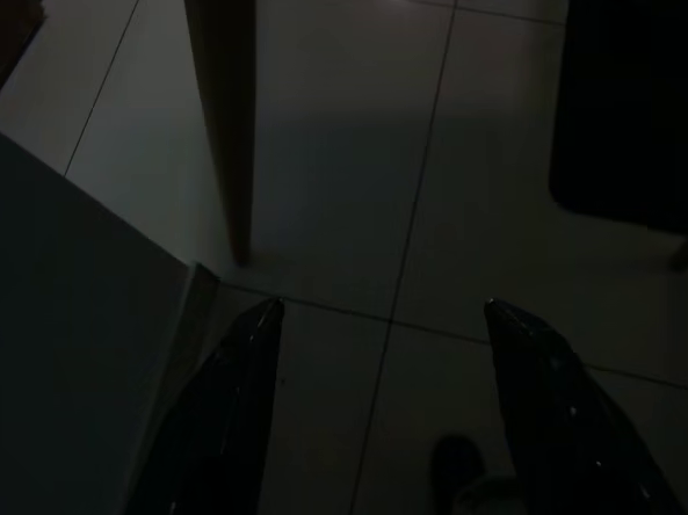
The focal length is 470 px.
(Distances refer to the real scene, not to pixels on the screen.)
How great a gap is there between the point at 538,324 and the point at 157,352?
59.4 cm

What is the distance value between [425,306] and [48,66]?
0.836 m

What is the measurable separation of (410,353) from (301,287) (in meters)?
0.196

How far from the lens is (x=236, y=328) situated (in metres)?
0.096

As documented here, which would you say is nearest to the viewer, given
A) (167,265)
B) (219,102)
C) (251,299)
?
(219,102)

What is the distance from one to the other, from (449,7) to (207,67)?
692mm

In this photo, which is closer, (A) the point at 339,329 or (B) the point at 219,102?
(B) the point at 219,102

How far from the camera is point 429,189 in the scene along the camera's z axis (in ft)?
2.556

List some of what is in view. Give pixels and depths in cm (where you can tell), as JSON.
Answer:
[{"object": "tiled floor", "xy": [362, 214]}, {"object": "surface leg", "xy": [223, 109], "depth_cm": 40.6}]

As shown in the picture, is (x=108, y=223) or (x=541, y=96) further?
(x=541, y=96)

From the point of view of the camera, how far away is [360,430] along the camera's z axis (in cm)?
67.1

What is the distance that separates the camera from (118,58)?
888 mm

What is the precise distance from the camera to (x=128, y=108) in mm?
857

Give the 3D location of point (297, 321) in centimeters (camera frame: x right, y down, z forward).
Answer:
(-7.0, 9.9, 71.9)

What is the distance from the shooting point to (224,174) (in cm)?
50.6

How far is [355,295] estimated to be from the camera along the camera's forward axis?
0.728 meters

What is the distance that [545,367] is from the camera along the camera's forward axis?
0.267ft

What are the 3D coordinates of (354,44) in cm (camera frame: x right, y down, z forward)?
(2.0, -39.7, 86.8)
